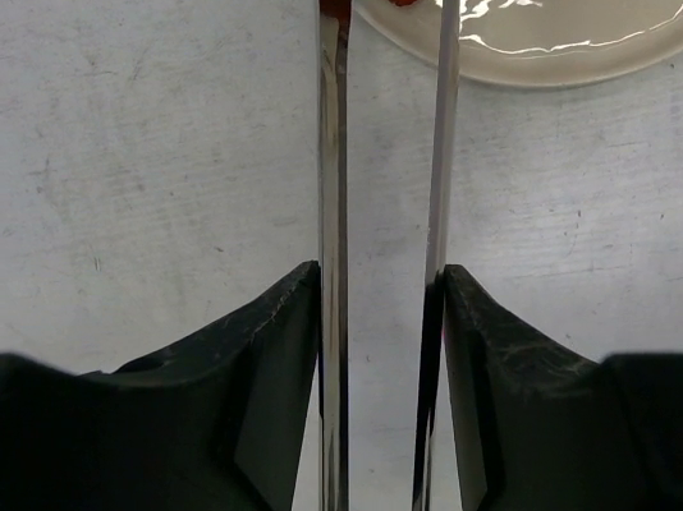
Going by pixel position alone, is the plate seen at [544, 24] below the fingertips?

No.

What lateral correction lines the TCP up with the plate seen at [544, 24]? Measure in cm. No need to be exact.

Right 6 centimetres.

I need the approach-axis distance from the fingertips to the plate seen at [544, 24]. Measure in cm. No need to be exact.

Approx. 10 centimetres.

